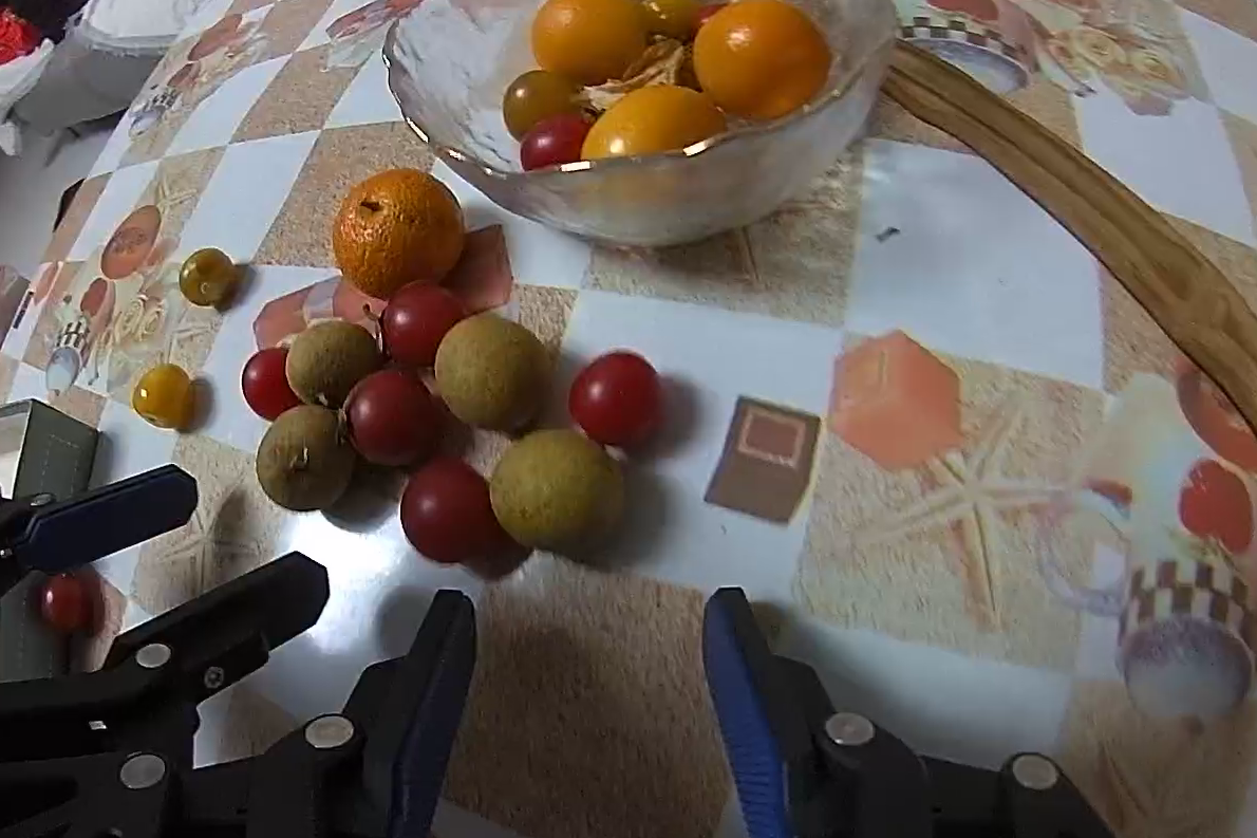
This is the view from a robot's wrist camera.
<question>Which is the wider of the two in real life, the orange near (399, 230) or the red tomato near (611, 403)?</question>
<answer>orange</answer>
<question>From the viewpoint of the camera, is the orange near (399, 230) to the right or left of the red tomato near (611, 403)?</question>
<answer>left</answer>
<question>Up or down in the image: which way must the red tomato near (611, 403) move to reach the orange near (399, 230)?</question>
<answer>up</answer>
